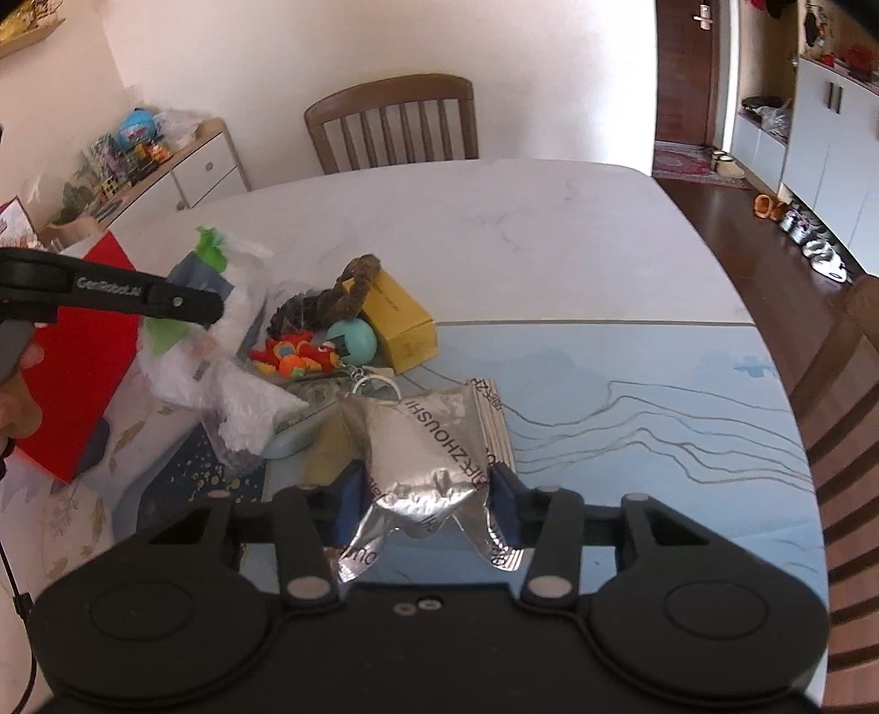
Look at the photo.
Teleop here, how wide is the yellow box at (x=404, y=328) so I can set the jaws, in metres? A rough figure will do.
Approximately 0.03 m.
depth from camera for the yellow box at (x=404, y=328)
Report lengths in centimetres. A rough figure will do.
About 23 cm from the camera.
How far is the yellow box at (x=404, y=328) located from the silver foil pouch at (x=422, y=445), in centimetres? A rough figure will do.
I get 10 cm.
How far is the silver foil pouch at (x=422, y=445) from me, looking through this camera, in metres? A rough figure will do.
Its depth is about 0.14 m.
